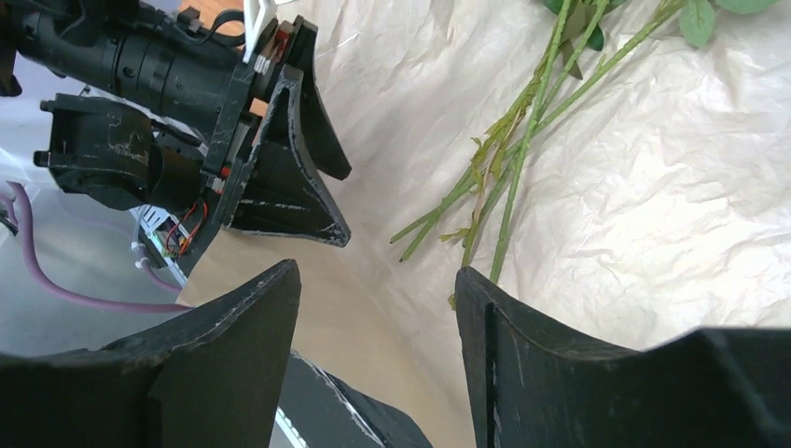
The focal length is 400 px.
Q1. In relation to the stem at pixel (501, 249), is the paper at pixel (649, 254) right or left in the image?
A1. right

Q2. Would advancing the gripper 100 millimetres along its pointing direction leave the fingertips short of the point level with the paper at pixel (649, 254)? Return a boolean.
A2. False

